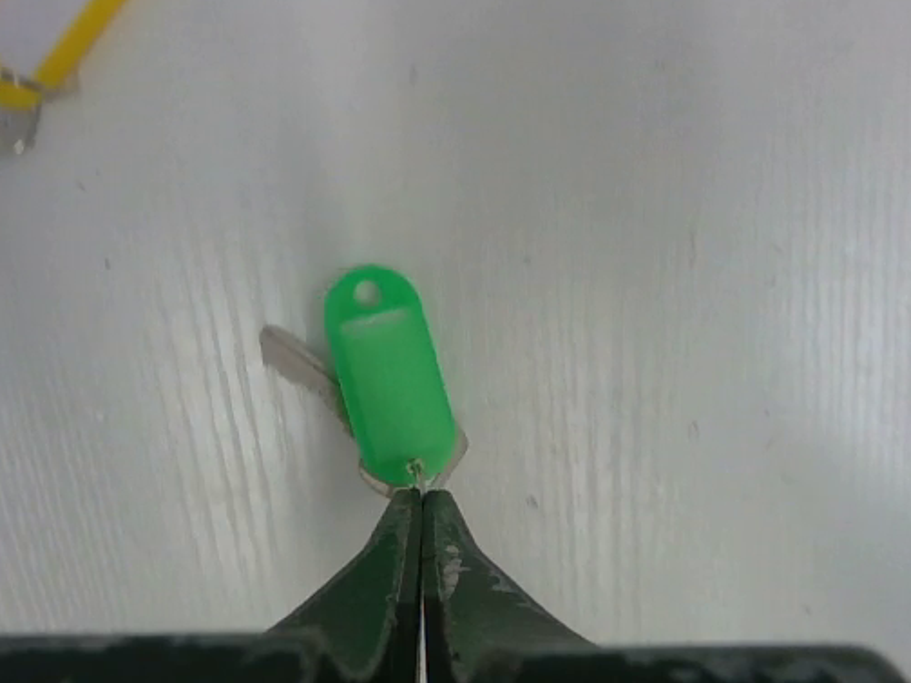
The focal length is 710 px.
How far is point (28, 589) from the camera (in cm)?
16.6
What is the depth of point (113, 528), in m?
0.17
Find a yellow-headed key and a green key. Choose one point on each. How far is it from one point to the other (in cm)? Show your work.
Yellow-headed key: at (29, 29), depth ≈ 13.8 cm
Green key: at (395, 397), depth ≈ 15.4 cm
Offset across the image ≈ 10.2 cm
Depth offset = 15.4 - 13.8 = 1.6 cm
Distance = √(offset across the image² + depth offset²) = √(10.2² + 1.6²) = 10.3 cm
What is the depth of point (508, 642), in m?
0.07
